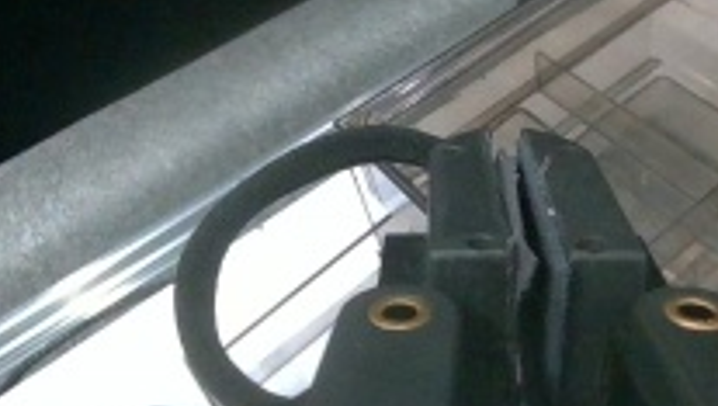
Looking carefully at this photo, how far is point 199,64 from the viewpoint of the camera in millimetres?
1410

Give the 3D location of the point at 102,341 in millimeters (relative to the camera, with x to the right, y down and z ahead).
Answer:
(-102, 55, 317)

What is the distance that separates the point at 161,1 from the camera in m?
1.137

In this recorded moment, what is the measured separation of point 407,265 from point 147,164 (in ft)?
4.114

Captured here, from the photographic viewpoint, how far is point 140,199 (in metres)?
1.255

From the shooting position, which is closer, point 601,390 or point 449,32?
point 601,390

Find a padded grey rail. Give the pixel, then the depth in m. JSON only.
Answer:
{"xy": [43, 209], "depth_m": 1.287}

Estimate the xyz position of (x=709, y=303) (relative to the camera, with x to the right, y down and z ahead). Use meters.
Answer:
(0.034, 0.010, 0.071)

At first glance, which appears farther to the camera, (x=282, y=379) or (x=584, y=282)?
(x=282, y=379)

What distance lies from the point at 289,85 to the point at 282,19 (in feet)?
0.597

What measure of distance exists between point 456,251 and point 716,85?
0.186m

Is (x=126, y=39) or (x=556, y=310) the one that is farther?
(x=126, y=39)

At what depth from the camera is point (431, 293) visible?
7.6cm

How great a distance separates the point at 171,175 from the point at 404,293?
4.045ft

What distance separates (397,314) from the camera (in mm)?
75

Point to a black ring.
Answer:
(251, 244)

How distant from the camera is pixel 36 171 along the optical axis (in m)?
1.339

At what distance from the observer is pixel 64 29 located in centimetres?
109.5

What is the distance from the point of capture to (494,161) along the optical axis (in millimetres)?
106
